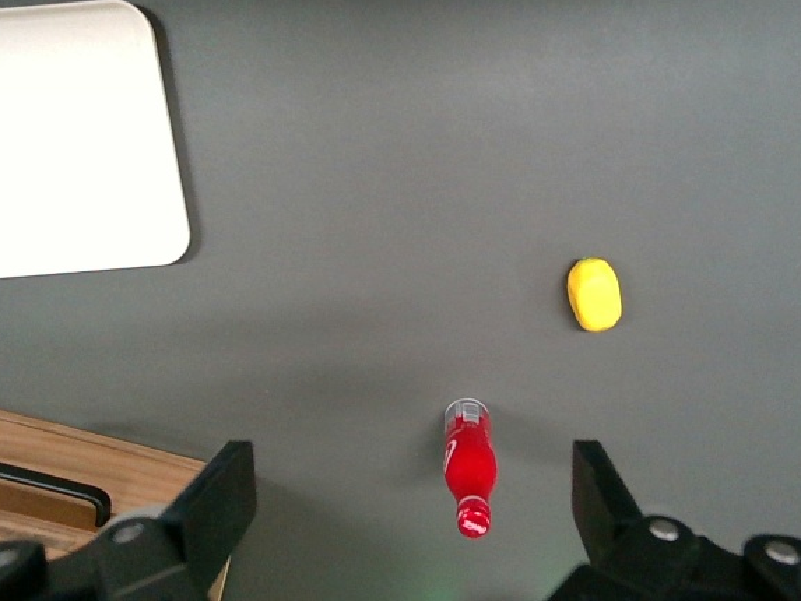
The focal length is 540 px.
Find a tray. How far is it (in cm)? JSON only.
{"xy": [71, 140], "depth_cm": 55.9}
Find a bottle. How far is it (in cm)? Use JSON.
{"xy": [467, 470], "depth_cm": 49.7}
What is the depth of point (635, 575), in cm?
8.3
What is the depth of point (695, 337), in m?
0.616
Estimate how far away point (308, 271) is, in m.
0.593
